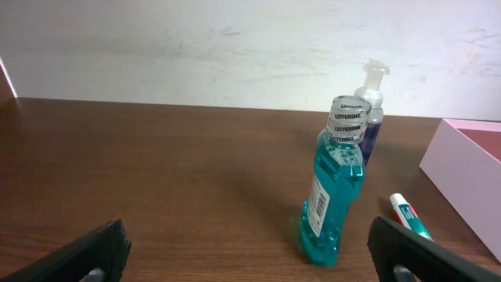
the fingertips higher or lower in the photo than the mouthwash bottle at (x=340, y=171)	lower
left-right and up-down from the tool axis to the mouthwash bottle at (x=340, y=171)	right: 72 mm, down: 38 mm
